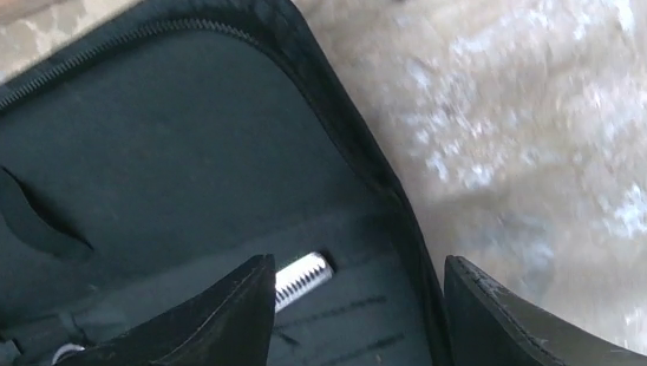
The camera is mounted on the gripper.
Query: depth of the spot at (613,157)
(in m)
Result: roughly 0.150 metres
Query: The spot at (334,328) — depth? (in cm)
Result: roughly 18.6 centimetres
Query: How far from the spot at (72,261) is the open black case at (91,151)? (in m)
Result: roughly 0.056 metres
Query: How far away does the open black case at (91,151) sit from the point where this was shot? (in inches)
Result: roughly 7.0 inches
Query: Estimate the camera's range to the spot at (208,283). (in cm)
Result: roughly 20.4 centimetres
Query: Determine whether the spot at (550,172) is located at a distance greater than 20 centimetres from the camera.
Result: no
